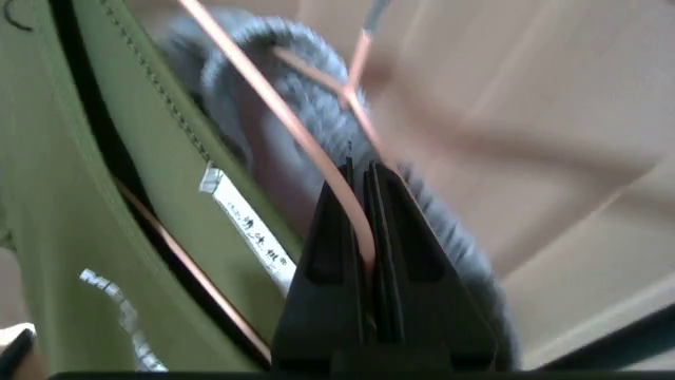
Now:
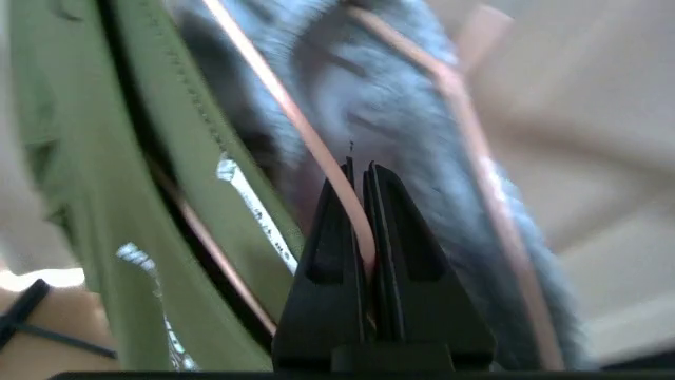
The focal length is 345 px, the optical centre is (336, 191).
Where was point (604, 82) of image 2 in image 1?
[522, 86]
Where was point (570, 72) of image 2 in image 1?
[490, 79]
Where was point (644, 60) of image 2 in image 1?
[550, 63]
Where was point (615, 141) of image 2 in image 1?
[544, 138]
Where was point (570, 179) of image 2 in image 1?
[513, 178]
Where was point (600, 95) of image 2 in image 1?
[521, 97]
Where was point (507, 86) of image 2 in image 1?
[439, 96]
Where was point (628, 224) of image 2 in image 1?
[573, 215]
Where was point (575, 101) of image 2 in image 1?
[501, 105]
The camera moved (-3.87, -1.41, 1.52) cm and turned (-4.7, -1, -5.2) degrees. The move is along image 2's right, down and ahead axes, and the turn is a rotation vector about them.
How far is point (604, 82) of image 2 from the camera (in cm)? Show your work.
Same point in image 1: (522, 86)
Lens distortion: small
With the camera's turn undone = (522, 86) rotated by (4.7, 1, 5.2) degrees = (545, 71)
Shift in x = 545 - 604 = -59 px
Pixels from centre = 545 - 336 = 209 px
Depth = (focal length * move right - pixels from centre * move ahead) / shift = (345 * (-3.87) - 209 * 1.52) / (-59) = (-1335.15 - 317.68) / (-59) = -1652.83 / (-59) = 28.0 cm
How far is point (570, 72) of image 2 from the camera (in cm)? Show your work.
Same point in image 1: (490, 79)
Lens distortion: small
With the camera's turn undone = (490, 79) rotated by (4.7, 1, 5.2) degrees = (513, 61)
Shift in x = 513 - 570 = -57 px
Pixels from centre = 513 - 336 = 177 px
Depth = (focal length * move right - pixels from centre * move ahead) / shift = (345 * (-3.87) - 177 * 1.52) / (-57) = (-1335.15 - 269.04) / (-57) = -1604.19 / (-57) = 28.1 cm
